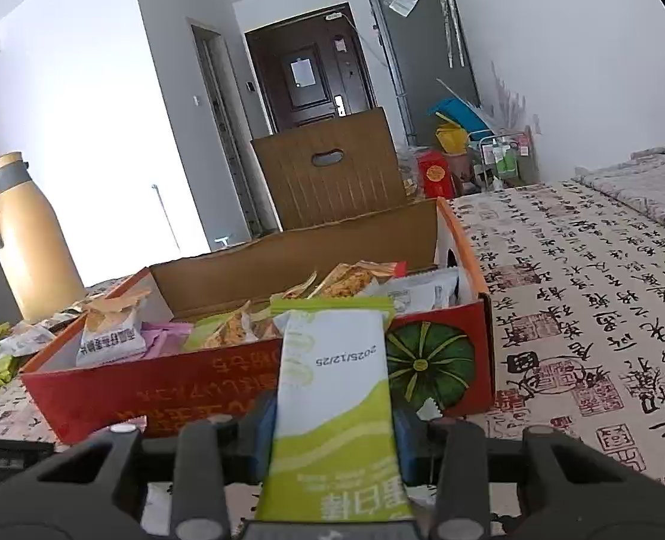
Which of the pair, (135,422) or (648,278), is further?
(648,278)

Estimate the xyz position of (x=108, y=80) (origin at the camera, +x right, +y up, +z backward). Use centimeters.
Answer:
(-151.3, 131.1, -255.1)

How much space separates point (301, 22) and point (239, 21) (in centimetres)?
68.5

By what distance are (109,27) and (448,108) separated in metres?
2.309

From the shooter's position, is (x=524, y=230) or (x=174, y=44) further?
(x=174, y=44)

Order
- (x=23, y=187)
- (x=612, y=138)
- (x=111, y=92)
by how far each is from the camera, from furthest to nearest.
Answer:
1. (x=111, y=92)
2. (x=612, y=138)
3. (x=23, y=187)

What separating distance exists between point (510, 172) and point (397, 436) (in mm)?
1938

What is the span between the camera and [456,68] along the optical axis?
2.737 meters

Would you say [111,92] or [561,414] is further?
[111,92]

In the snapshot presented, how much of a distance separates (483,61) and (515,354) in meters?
2.594

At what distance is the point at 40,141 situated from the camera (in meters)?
2.740

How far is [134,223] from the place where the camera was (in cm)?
290.2

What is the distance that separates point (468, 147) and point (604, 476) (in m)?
2.275

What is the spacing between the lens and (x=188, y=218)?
285.8 centimetres

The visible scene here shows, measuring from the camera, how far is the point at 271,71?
4.514m

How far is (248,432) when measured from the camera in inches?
3.92

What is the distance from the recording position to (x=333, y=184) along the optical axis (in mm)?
1231

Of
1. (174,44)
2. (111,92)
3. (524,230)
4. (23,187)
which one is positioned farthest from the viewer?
(174,44)

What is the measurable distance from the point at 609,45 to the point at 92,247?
3322 millimetres

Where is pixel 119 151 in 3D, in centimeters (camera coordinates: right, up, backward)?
(-145.5, 82.6, -272.5)

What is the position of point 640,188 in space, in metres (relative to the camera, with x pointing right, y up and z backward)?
(0.398, 0.111, -0.469)

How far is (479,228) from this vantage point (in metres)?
0.517

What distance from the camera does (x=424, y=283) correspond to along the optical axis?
29.7 centimetres
